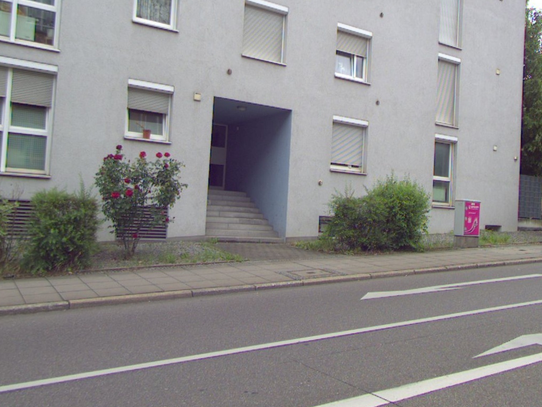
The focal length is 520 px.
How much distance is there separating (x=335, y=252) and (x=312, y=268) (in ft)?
7.51

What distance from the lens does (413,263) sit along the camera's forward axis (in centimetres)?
1125

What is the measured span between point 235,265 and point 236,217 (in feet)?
16.7

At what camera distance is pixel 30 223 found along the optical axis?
9.06m

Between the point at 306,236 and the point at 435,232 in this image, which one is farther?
the point at 435,232

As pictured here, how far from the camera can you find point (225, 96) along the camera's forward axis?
14.1m

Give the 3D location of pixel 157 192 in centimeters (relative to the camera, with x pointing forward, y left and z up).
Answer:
(1054, 230, 21)

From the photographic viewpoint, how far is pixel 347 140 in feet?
53.4

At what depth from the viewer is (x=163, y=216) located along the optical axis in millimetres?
10639

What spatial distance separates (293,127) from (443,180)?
6.91 m

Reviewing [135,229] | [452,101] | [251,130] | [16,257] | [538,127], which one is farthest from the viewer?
[538,127]

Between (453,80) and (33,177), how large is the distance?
14.4 meters

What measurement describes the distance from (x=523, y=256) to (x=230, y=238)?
24.2ft

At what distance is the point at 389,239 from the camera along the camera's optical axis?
13.6 metres

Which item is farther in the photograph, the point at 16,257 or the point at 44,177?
the point at 44,177

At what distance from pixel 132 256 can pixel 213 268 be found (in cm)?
187

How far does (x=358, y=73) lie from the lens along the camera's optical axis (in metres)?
16.5

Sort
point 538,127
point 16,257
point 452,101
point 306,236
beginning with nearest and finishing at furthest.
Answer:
point 16,257 < point 306,236 < point 452,101 < point 538,127

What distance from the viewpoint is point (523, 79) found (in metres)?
21.9

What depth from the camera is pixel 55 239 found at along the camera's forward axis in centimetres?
925

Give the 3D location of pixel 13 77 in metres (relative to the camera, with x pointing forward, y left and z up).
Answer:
(11.22, 5.63, 2.63)

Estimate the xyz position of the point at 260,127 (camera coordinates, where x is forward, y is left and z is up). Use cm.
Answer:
(1623, 34, 227)

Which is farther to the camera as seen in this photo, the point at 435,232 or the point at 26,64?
the point at 435,232
